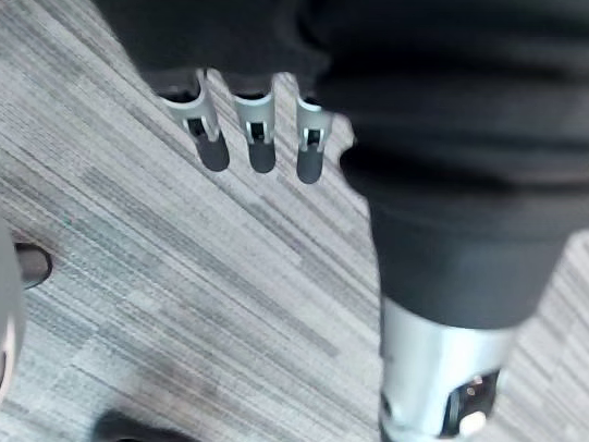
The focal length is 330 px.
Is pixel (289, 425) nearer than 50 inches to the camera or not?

yes

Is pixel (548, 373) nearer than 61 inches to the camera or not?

yes

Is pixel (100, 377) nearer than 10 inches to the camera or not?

no

